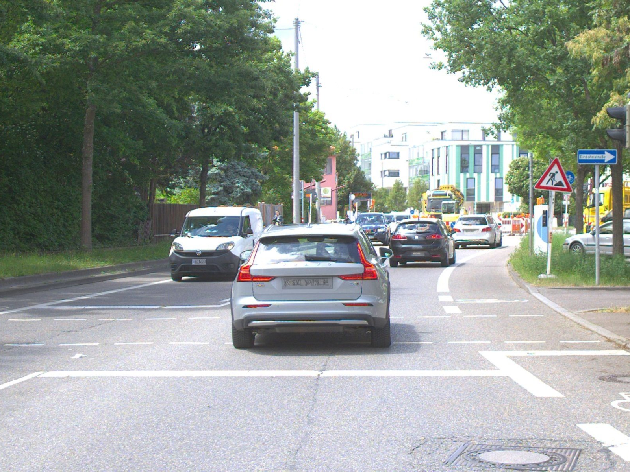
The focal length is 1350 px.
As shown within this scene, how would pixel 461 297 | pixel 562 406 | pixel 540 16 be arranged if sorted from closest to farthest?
pixel 562 406 < pixel 461 297 < pixel 540 16

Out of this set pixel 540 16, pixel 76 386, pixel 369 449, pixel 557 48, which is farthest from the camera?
pixel 557 48

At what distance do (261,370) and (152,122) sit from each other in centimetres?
3403

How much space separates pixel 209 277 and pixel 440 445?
24.2 m

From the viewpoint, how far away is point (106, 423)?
10.3 meters

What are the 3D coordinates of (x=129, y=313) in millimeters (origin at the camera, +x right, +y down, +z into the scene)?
(-3003, 1253, 21847)

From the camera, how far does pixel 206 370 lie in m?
13.7

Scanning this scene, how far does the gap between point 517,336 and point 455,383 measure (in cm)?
519

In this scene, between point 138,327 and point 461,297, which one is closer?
point 138,327

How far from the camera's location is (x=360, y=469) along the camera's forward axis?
8.17 meters

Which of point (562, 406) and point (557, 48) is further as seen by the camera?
point (557, 48)

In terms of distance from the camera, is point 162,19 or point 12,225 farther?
point 12,225

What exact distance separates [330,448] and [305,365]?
5241 millimetres

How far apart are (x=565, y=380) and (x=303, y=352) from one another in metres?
3.75

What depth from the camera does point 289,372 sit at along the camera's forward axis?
13.5 metres

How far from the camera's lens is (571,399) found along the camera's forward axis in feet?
37.4

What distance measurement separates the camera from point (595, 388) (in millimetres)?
12183

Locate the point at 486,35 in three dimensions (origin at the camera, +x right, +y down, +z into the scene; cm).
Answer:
(366, -425, 2879)

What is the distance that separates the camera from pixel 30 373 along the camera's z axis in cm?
1370

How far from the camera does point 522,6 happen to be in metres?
33.3

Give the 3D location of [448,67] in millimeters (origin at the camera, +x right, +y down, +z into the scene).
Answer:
(3132, -3923, 31704)

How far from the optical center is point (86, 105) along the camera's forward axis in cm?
4205

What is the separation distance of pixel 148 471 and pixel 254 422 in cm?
217
